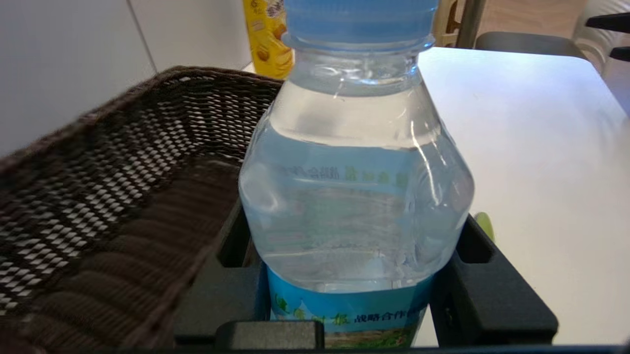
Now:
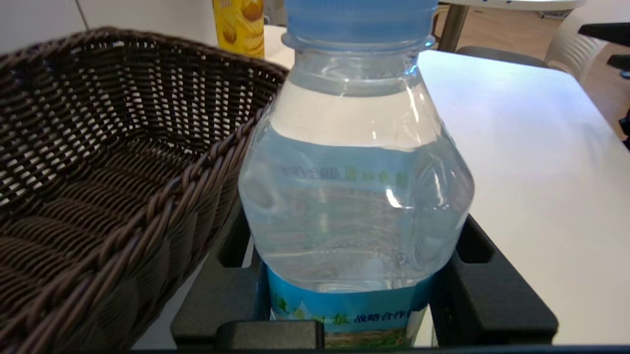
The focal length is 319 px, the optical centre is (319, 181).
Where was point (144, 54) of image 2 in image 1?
[205, 85]
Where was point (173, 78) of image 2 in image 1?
[228, 103]
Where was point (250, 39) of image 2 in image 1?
[281, 55]
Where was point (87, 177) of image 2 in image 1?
[170, 187]
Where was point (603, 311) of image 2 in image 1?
[598, 278]
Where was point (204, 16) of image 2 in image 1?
[240, 37]
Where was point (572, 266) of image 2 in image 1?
[575, 242]
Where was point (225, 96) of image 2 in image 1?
hidden
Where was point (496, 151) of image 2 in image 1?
[510, 143]
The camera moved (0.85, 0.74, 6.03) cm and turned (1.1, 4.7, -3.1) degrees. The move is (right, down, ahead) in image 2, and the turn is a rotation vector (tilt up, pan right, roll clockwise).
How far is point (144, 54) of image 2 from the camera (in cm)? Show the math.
Same point in image 1: (205, 85)
Lens distortion: small
With the camera's turn undone = (205, 85) rotated by (-1.1, -4.7, 3.1) degrees = (181, 82)
Parallax in x = 181 - 144 = 37 px
Pixels from centre = 181 - 319 = -138 px
Depth = (focal length * move right - pixels from centre * move ahead) / parallax = (319 * 0.85 - (-138) * 6.03) / 37 = (271.15 - (-832.14)) / 37 = 1103.29 / 37 = 29.8 cm
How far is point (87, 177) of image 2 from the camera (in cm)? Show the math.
Same point in image 1: (170, 187)
Lens distortion: small
With the camera's turn undone = (170, 187) rotated by (-1.1, -4.7, 3.1) degrees = (136, 184)
Parallax in x = 136 - 87 = 49 px
Pixels from centre = 136 - 319 = -183 px
Depth = (focal length * move right - pixels from centre * move ahead) / parallax = (319 * 0.85 - (-183) * 6.03) / 49 = (271.15 - (-1103.49)) / 49 = 1374.64 / 49 = 28.1 cm
